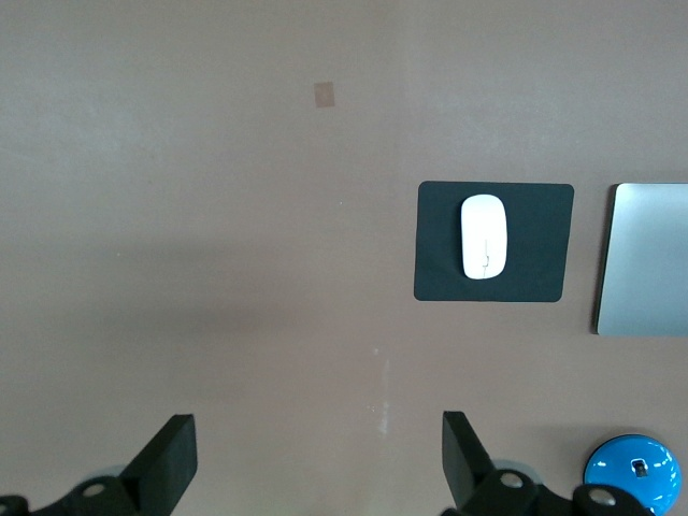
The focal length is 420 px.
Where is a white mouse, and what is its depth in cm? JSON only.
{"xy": [484, 215], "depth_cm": 53.7}
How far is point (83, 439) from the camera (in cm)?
61.6
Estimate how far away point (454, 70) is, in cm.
51.5
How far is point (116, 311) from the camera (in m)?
0.58
